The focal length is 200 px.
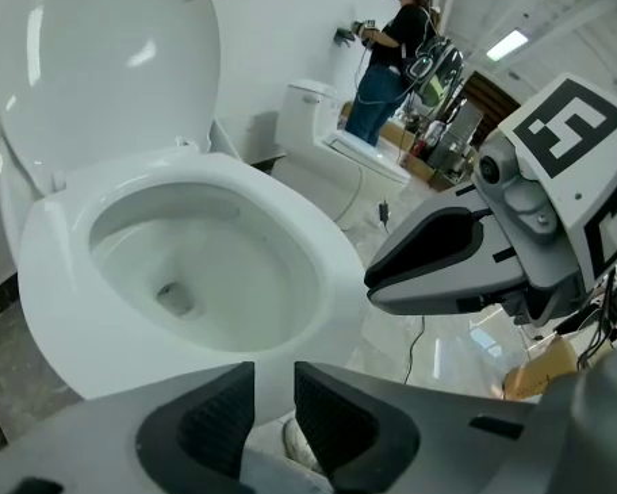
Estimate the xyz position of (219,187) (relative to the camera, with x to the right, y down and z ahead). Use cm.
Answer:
(-14.0, -9.9, 30.5)

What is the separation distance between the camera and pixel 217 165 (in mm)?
323

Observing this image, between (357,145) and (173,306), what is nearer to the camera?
(173,306)

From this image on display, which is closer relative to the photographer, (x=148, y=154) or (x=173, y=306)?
(x=148, y=154)

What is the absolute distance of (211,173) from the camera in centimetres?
30.3

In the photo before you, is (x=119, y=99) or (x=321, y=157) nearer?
(x=119, y=99)

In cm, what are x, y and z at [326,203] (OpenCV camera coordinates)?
(10.5, -24.3, 115.5)

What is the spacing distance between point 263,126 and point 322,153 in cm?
44.6

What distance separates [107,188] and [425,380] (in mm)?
1094

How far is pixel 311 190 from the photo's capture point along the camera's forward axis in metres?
1.158

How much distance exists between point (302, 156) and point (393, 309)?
104.2cm

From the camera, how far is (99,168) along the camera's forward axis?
0.675ft

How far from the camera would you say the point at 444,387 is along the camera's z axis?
2.318 ft

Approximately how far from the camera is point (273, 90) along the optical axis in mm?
992

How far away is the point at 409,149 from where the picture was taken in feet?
6.619

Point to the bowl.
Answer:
[62,353]

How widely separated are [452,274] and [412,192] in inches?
128.52

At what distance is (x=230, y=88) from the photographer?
74.7cm
